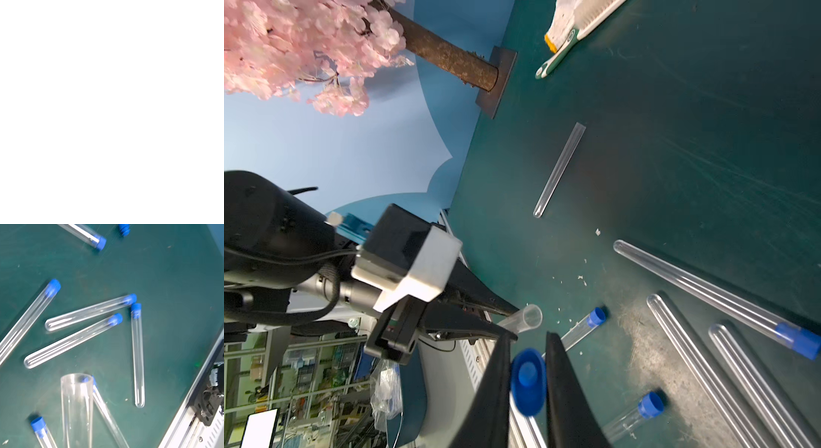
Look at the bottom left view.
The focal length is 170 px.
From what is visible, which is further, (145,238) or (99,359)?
(145,238)

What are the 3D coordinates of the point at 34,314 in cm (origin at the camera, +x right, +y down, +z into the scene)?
(-9.8, -2.5, 19.7)

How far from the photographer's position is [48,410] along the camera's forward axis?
18.9cm

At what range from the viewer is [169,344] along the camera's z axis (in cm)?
34.3

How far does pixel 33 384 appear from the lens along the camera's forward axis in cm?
18.3

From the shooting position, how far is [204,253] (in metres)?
0.459

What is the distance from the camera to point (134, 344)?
0.290m

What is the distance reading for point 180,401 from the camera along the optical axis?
33.9cm

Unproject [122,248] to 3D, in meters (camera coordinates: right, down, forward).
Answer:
(0.014, -0.136, 0.307)

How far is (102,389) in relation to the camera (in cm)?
24.1

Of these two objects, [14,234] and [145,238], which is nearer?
[14,234]

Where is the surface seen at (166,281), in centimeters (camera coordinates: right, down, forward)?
(10.0, -9.6, 36.3)

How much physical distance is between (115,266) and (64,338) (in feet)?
0.481

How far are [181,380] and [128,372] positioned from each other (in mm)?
132

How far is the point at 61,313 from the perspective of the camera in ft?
0.724

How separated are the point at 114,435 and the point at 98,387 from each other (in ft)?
0.240

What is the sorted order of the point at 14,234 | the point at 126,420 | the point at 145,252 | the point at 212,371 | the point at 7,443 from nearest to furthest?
the point at 7,443
the point at 14,234
the point at 126,420
the point at 145,252
the point at 212,371

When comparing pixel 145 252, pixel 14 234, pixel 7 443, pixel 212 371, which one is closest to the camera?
pixel 7 443

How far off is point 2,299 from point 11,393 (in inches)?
4.06

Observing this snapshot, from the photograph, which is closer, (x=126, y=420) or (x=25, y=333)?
(x=25, y=333)

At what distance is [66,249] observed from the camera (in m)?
0.241

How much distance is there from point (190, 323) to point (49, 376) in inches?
12.28

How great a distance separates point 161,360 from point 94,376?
143 mm
